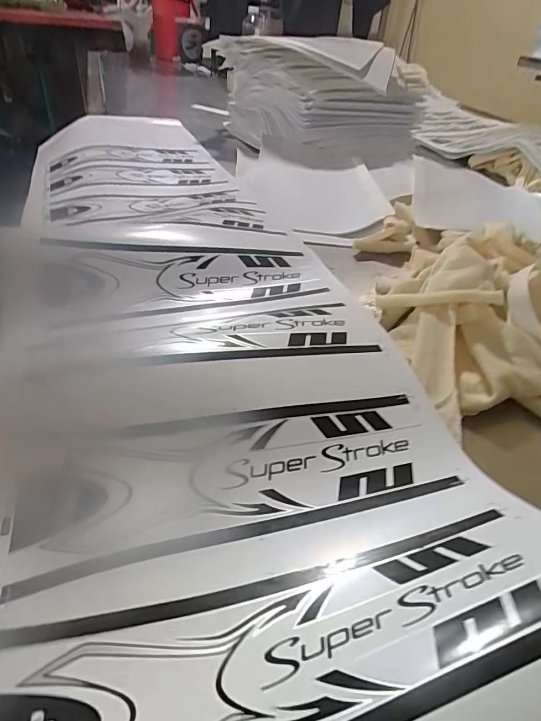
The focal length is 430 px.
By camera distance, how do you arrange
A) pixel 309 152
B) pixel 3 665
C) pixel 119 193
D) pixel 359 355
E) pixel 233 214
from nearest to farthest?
pixel 3 665, pixel 359 355, pixel 233 214, pixel 119 193, pixel 309 152

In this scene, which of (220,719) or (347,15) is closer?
(220,719)

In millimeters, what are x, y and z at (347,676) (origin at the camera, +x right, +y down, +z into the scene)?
(32, 130, 178)

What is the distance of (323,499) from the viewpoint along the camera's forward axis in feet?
0.896

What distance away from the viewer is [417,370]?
358 mm

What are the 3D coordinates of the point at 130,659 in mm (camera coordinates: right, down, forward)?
(-64, 138, 199)

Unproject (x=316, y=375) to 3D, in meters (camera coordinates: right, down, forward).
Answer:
(0.035, 0.012, 0.330)

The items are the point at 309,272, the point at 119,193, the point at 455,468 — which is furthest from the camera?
the point at 119,193

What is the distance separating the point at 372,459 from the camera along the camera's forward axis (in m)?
0.298

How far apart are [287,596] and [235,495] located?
0.224 ft

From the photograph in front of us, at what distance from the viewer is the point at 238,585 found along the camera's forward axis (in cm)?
22.8

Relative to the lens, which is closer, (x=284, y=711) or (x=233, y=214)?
(x=284, y=711)

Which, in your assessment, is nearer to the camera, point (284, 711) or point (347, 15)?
point (284, 711)

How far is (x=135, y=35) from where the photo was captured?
158.5 centimetres

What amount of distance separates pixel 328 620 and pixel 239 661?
0.147ft

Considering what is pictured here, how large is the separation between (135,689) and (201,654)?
0.030 m

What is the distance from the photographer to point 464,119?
3.724ft

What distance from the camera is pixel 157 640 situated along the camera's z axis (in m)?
0.206

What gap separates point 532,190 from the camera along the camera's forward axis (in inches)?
28.86

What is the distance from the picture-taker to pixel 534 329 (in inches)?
15.27

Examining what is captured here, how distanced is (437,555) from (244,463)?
12.5 cm

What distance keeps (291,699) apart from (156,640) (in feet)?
0.228

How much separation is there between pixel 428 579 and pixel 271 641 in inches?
3.23
